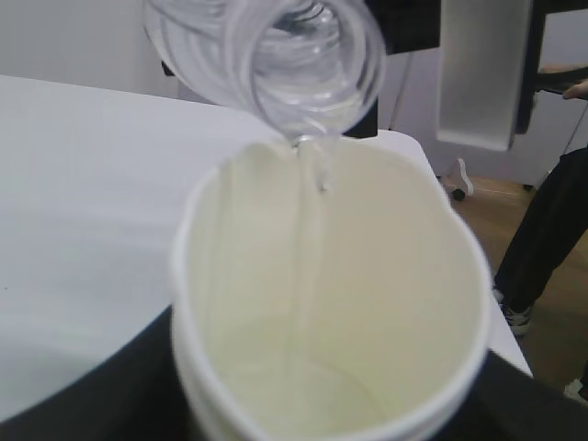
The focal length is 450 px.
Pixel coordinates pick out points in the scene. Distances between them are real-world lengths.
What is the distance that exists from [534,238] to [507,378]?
3.820 feet

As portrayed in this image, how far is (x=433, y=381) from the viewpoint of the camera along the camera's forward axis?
87mm

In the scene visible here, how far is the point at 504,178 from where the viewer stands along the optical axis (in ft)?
5.79

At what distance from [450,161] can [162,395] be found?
170.0 centimetres

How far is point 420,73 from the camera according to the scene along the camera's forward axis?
1434 mm

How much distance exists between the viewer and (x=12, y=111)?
0.40m

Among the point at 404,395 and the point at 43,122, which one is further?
the point at 43,122

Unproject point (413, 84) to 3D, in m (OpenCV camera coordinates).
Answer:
(0.383, -0.388, 1.451)

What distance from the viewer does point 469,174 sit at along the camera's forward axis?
1.73 meters

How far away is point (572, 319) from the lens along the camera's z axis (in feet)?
4.09

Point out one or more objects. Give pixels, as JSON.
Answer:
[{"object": "paper cup", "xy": [331, 368]}]

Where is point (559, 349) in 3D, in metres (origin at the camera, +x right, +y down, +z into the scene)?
(0.665, 0.362, 1.145)

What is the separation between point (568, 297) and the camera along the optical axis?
52.21 inches

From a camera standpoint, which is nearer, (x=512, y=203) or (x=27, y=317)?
(x=27, y=317)

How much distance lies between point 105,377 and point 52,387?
0.14m

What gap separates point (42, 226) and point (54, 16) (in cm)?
66.5

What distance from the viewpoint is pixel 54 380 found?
194 millimetres

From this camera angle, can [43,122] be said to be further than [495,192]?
No
